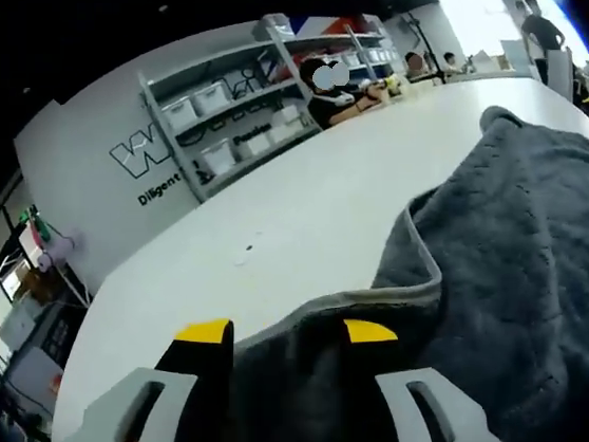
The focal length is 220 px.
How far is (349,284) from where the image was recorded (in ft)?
0.56

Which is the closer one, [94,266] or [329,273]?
[329,273]

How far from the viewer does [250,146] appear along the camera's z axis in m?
2.09

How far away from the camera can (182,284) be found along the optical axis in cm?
29.7

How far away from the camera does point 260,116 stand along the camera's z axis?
261.5 cm

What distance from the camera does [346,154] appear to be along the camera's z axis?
0.50m

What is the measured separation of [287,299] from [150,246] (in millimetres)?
655

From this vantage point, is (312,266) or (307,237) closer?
(312,266)

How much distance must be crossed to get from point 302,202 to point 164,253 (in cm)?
38.1

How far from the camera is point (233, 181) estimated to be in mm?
2420

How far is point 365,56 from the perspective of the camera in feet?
8.54

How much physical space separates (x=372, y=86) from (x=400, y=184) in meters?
1.07

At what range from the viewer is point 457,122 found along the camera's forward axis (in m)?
0.38

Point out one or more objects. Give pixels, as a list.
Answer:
- towel (512, 244)

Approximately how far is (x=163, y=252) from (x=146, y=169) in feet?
6.68

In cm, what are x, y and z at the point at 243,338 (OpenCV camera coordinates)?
(-4.1, 9.7, 16.4)

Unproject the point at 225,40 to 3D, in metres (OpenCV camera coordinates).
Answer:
(-0.883, -2.407, 2.161)

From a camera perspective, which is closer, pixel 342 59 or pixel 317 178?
pixel 317 178
